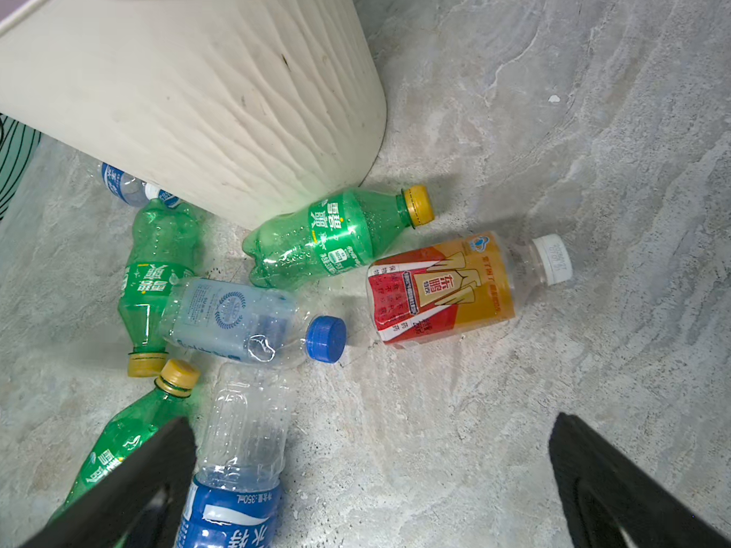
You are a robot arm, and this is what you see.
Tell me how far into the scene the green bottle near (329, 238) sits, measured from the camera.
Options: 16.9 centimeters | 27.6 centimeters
27.6 centimeters
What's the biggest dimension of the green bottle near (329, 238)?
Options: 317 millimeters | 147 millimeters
147 millimeters
